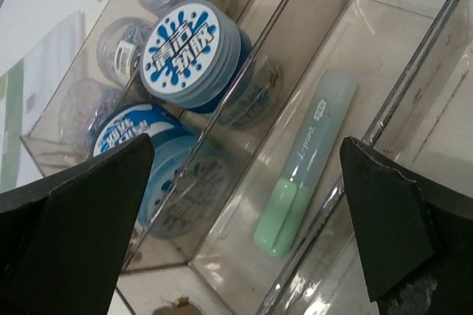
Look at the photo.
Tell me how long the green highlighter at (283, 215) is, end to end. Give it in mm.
118 mm
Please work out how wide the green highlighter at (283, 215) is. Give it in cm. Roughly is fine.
2 cm
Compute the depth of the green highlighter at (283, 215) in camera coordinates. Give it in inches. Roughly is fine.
8 in
